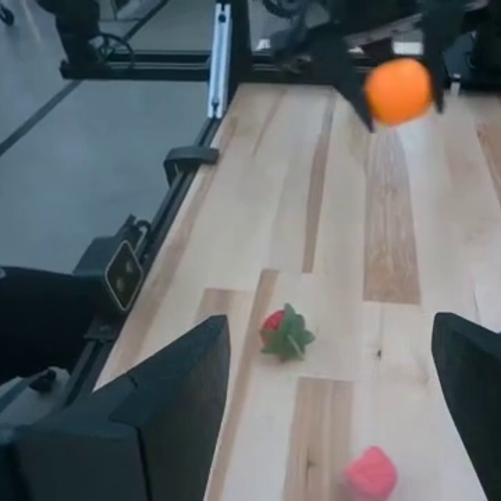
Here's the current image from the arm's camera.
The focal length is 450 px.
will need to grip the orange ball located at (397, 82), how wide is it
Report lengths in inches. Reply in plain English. The true width of the orange ball located at (397, 82) is 1.9 in.
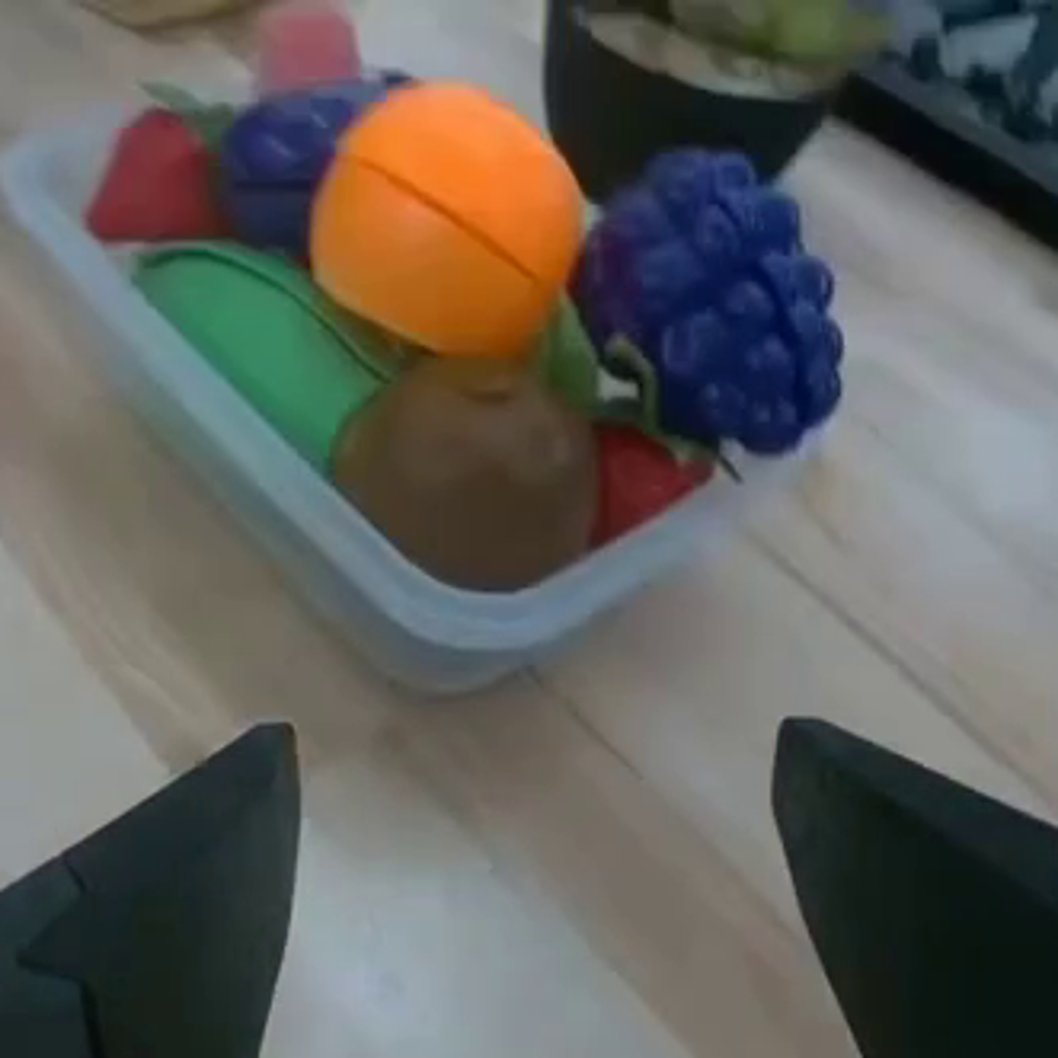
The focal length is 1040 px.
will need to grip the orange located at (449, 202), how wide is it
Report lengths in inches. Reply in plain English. The true width of the orange located at (449, 202) is 1.9 in.
